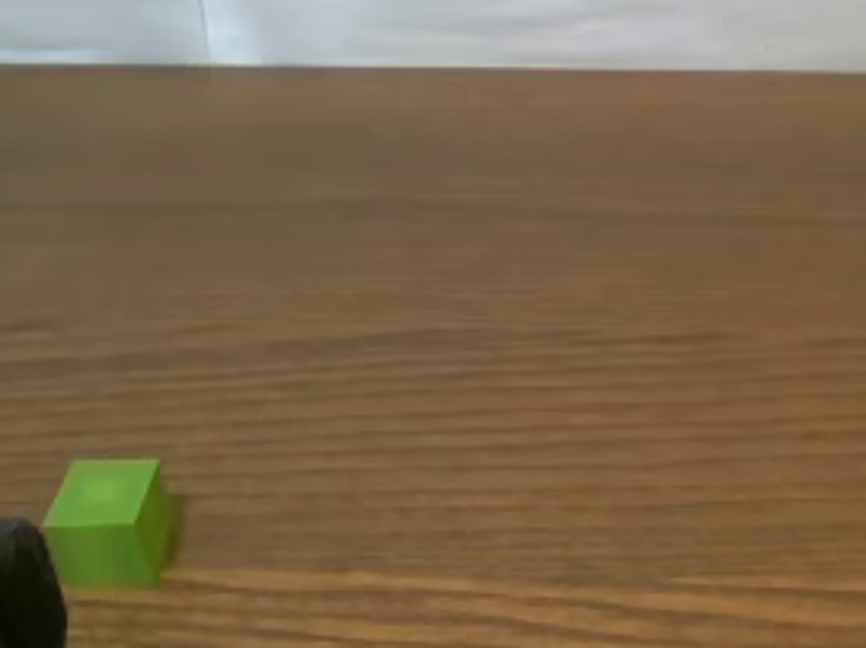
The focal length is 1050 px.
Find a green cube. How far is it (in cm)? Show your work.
Pixel: (110, 521)
Opposite edges: (108, 461), (108, 585)
Apparent size = 585 − 461 = 124 px
Real size ≈ 3.6 cm
Distance = focal length × real size / apparent size = 1050 × 3.6 / 124 = 30.5 cm
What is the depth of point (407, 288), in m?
0.433
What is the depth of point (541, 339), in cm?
40.4
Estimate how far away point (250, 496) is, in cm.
33.6
